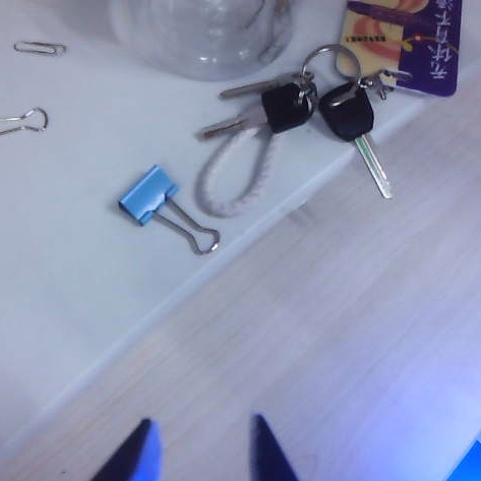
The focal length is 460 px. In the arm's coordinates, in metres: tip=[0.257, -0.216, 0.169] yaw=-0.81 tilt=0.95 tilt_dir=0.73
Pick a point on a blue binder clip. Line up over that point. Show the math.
Blue binder clip: pixel (153, 198)
Going straight down, the gripper lands at: (217, 451)
Error right in the image ≈ -0.034 m
Error up in the image ≈ 0.105 m
Image right, in the arm's axes = (cos(yaw), sin(yaw)) = (cos(-0.81), sin(-0.81)) = (0.689, -0.724)
Image up, in the arm's axes = (-sin(yaw), cos(yaw)) = (0.724, 0.689)
Move = error right * image right + error up * image up = -0.034 * (0.689, -0.724) + 0.105 * (0.724, 0.689) = (0.053, 0.097) m
Goal = tip + move = (0.257, -0.216) + (0.053, 0.097) = (0.310, -0.119) m
Distance to move = sqrt(0.053^2 + 0.097^2) = 0.111 m
Lined up already (within 0.02 m)? 0.111 >= 0.02, so no
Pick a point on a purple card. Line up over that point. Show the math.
Purple card: pixel (410, 42)
Going straight down, the gripper lands at: (217, 451)
Error right in the image ≈ 0.101 m
Error up in the image ≈ 0.213 m
Image right, in the arm's axes = (cos(yaw), sin(yaw)) = (cos(-0.81), sin(-0.81)) = (0.689, -0.724)
Image up, in the arm's axes = (-sin(yaw), cos(yaw)) = (0.724, 0.689)
Move = error right * image right + error up * image up = 0.101 * (0.689, -0.724) + 0.213 * (0.724, 0.689) = (0.224, 0.074) m
Goal = tip + move = (0.257, -0.216) + (0.224, 0.074) = (0.481, -0.142) m
Distance to move = sqrt(0.224^2 + 0.074^2) = 0.236 m
Lined up already (within 0.02 m)? 0.236 >= 0.02, so no
